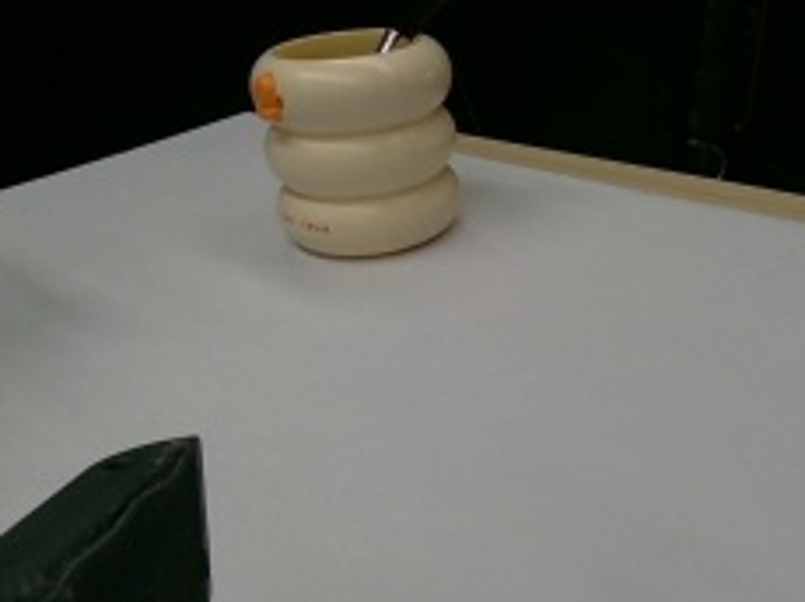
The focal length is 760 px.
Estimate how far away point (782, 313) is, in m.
0.329
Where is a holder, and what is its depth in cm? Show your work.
Pixel: (362, 141)
Edges: (267, 157), (454, 130)
Size in pixels = sqrt((454 - 267)^2 + (157 - 130)^2) = 189 px
True size ≈ 9.8 cm
Distance from the camera = focal length * true size / size in pixels = 760 * 9.8 / 189 = 39.4 cm
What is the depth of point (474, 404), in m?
0.292
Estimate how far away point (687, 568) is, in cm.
21.7
